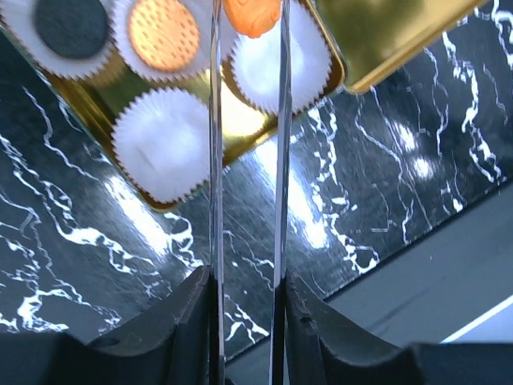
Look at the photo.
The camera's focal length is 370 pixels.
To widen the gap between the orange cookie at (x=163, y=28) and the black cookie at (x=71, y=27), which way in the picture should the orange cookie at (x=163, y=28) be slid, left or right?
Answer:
right
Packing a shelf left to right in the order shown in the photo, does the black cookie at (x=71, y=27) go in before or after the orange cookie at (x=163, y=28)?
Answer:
before
